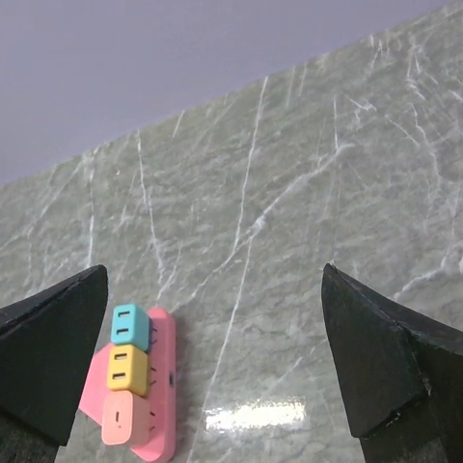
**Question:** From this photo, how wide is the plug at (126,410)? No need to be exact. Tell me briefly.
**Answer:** About 4 centimetres.

